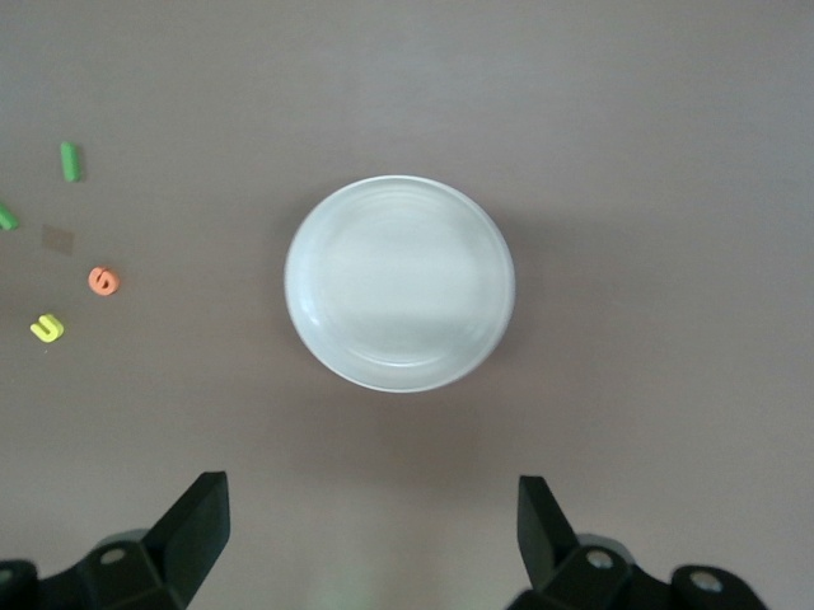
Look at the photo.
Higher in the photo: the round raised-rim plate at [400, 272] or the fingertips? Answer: The round raised-rim plate at [400, 272] is higher in the photo.
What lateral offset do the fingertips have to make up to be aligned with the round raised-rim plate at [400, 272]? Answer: About 0.4 centimeters to the right.
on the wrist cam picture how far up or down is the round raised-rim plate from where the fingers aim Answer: Jog 5.8 centimeters up.
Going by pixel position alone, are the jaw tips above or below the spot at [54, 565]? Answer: The jaw tips appear above the spot at [54, 565] in the photo.
